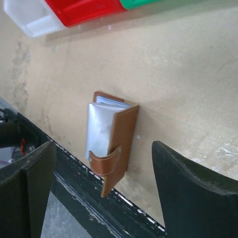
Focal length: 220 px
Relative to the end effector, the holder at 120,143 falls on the right.
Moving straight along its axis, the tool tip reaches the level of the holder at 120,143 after 0.067 m.
